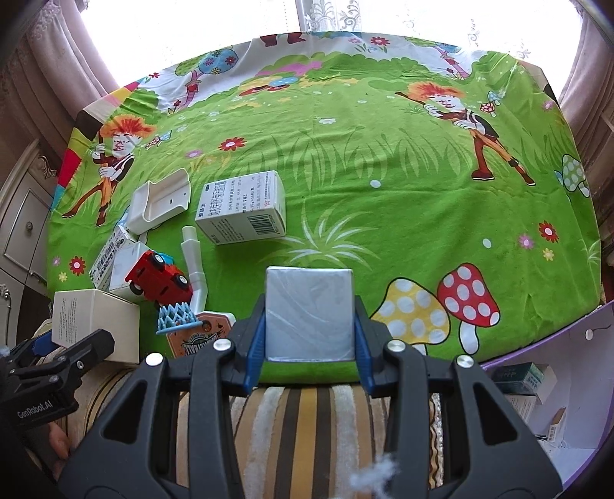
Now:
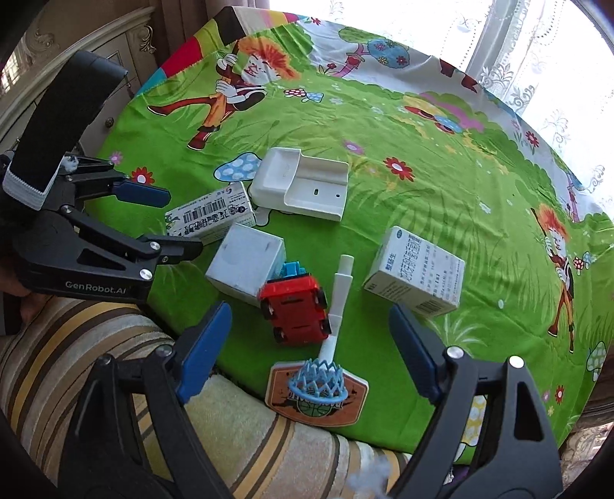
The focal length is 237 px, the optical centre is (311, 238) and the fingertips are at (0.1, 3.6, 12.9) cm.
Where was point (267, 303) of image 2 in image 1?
[133, 283]
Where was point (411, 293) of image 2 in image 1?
[233, 222]
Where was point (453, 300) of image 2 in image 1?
[266, 204]
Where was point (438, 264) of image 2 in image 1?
[244, 188]
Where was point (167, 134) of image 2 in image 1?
[80, 226]
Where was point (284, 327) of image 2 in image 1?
[155, 297]
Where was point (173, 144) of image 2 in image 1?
[86, 231]
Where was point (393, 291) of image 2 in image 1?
[227, 231]
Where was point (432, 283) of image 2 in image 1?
[240, 204]
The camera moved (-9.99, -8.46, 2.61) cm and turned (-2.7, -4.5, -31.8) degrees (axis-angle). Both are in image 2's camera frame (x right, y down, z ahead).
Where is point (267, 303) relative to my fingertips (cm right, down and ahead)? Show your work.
Match in image 1: (133, 283)
Lens distortion: too large to triangulate
Depth ≈ 12.7 cm
Right of the camera = (x − centre x) × depth ÷ focal length = (267 − 311) × 12.7 ÷ 237 = -2.4 cm
Down from the camera = (y − centre y) × depth ÷ focal length = (303 − 238) × 12.7 ÷ 237 = 3.5 cm
From the fingertips = (right, down, depth) − fingertips = (-2.4, 3.5, 12.7) − (0.1, 3.6, 12.9) = (-2.5, -0.1, -0.2) cm
Between the fingers? maybe
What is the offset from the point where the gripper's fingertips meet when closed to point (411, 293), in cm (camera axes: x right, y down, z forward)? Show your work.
Match in image 1: (233, 222)
Lens distortion: too large to triangulate
Depth ≈ 15.3 cm
Right of the camera ≈ 7.1 cm
Down from the camera ≈ 3.9 cm
From the fingertips = (right, down, depth) − fingertips = (7.1, 3.9, 15.3) − (0.1, 3.6, 12.9) = (7.0, 0.3, 2.4) cm
Between the fingers? no
